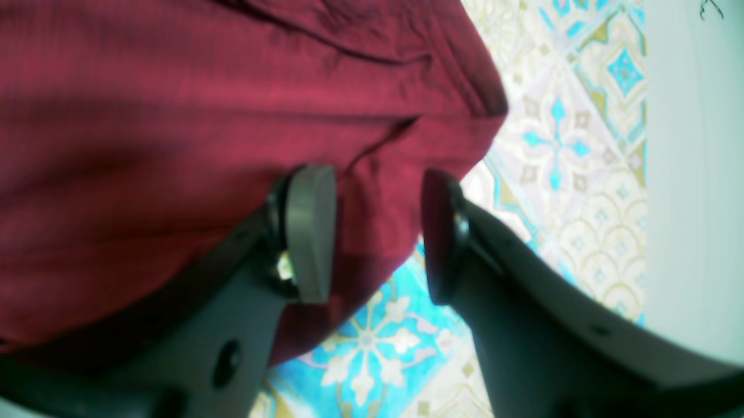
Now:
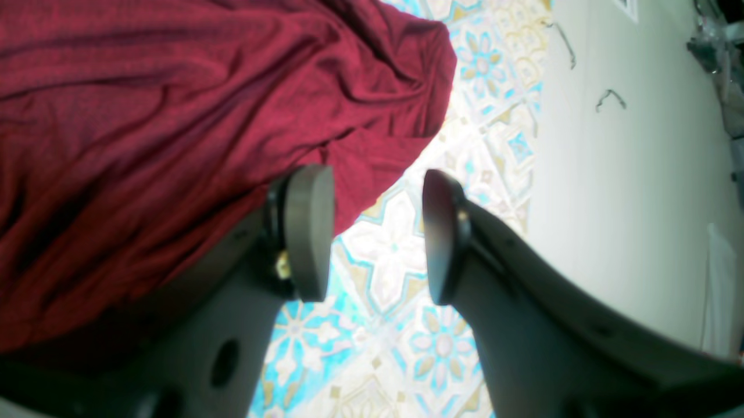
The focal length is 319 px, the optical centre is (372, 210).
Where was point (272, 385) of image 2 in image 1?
[350, 406]
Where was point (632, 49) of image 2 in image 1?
out of view
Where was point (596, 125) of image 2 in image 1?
[723, 30]
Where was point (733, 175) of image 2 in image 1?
out of view
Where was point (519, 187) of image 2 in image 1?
[628, 128]
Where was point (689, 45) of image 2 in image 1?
out of view
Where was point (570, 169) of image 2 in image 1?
[694, 94]
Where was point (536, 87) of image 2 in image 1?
out of view
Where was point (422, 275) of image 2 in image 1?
hidden
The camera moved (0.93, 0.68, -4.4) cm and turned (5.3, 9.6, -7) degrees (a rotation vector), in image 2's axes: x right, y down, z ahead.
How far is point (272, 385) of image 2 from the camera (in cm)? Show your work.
In image 1: (350, 406)
Lens distortion: small
Without the rotation = (350, 406) rotated by (-5.3, -9.6, 7) degrees = (263, 449)
Shift in y = 449 - 385 = 64 px
Pixels from centre = 449 - 210 = 239 px
Depth = (focal length * move down - pixels from centre * move ahead) / shift = (319 * 0.68 - 239 * (-4.4)) / 64 = (216.92 - (-1051.6)) / 64 = 1268.52 / 64 = 19.8 cm
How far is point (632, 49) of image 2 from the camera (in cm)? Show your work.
In image 1: out of view, so can't triangulate
Estimated depth: about 47.5 cm
